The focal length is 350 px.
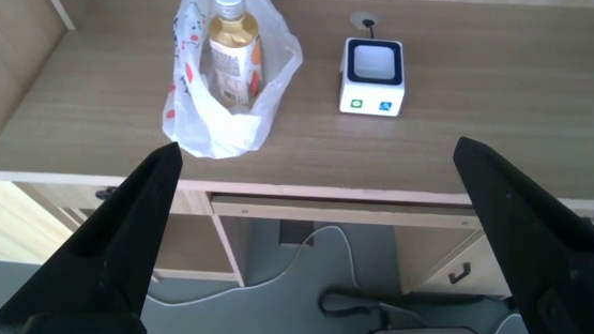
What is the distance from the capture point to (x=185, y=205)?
1.984 ft

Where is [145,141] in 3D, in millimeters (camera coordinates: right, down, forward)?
(-235, -38, 542)

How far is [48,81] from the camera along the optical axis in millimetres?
606

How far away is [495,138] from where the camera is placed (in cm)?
57.8

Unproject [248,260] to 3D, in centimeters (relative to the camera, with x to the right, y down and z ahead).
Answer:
(-16.1, 30.8, 116.8)

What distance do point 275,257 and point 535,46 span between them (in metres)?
0.885

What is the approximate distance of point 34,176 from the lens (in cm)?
50.7

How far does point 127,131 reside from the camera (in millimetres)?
554

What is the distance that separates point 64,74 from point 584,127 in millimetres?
882

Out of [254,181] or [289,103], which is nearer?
[254,181]

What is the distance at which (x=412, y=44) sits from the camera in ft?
2.303

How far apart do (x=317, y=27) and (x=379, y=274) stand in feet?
2.625

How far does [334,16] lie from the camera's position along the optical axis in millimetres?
742

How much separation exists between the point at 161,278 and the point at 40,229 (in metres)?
0.418

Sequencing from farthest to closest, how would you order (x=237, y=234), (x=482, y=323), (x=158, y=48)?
1. (x=482, y=323)
2. (x=237, y=234)
3. (x=158, y=48)

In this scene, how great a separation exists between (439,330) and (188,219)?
82.6cm

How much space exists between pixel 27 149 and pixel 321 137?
44.9 centimetres

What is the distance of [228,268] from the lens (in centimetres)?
104.1

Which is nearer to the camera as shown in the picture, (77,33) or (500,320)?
(77,33)

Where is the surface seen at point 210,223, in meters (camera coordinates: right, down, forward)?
(-0.274, 0.177, 1.111)

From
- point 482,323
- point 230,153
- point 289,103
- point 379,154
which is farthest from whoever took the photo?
point 482,323

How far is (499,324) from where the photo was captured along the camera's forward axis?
110.3 centimetres
